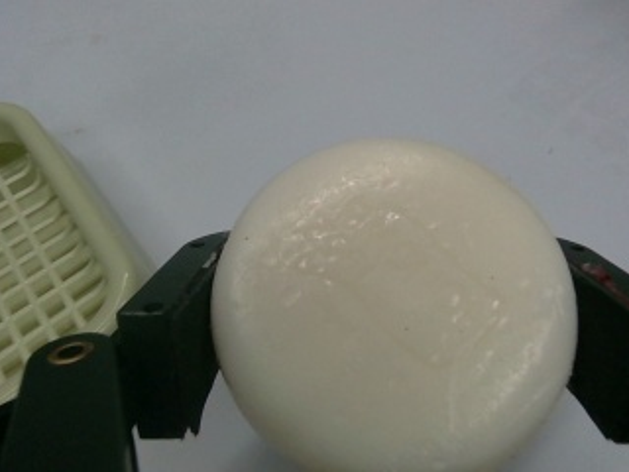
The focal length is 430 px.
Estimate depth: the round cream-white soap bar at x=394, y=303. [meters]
0.067 meters.
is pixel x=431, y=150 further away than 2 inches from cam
Yes.
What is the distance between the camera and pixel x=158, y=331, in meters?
0.067 meters.
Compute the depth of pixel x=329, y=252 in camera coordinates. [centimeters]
7.1 centimeters.
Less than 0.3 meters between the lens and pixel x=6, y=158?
Yes.
